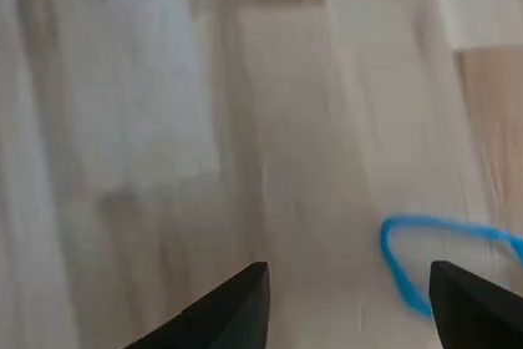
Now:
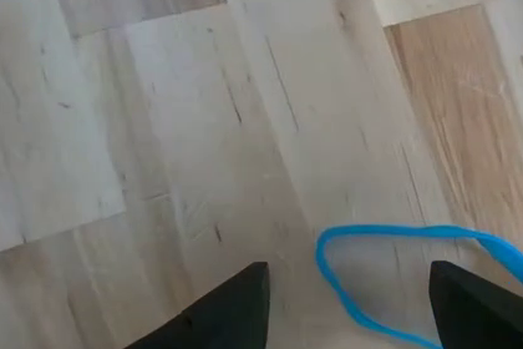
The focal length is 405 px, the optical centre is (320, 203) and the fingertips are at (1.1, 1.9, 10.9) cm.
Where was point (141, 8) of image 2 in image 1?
out of view
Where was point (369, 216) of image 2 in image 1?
[425, 211]
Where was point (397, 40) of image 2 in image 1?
[462, 65]
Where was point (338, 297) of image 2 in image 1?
[394, 278]
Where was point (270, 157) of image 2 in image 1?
[349, 147]
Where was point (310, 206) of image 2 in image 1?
[378, 195]
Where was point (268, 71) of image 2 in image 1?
[354, 72]
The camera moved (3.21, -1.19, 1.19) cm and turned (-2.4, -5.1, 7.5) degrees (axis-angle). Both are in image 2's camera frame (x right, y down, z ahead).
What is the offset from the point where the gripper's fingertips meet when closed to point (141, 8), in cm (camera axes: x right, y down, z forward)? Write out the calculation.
Same point in image 1: out of view, so can't triangulate
Estimated depth ≈ 11.2 cm
Right of the camera = (x - centre x) * depth / focal length = (141 - 320) * 11.2 / 405 = -5.0 cm
Down from the camera = (y - centre y) * depth / focal length = (8 - 203) * 11.2 / 405 = -5.4 cm
Offset = (right, down, depth) - fingertips = (-5.0, -5.4, 11.2) - (1.1, 1.9, 10.9) = (-6.1, -7.3, 0.3) cm
Would closing now pinch that exact spot? no
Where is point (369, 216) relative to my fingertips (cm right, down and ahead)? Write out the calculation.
Same point in image 1: (425, 211)
Lens distortion: small
With the camera's turn undone = (425, 211) rotated by (2.4, 5.1, -7.5) degrees = (464, 177)
Shift in x = 464 - 369 = 95 px
Pixels from centre = 464 - 320 = 144 px
Depth = (focal length * move right - pixels from centre * move ahead) / shift = (405 * 3.21 - 144 * 1.19) / 95 = (1300.05 - 171.36) / 95 = 1128.69 / 95 = 11.9 cm
Right of the camera = (x - centre x) * depth / focal length = (369 - 320) * 11.9 / 405 = 1.4 cm
Down from the camera = (y - centre y) * depth / focal length = (216 - 203) * 11.9 / 405 = 0.4 cm
Offset = (right, down, depth) - fingertips = (1.4, 0.4, 11.9) - (1.1, 1.9, 10.9) = (0.3, -1.5, 1.0) cm
Would closing now pinch that exact spot? maybe
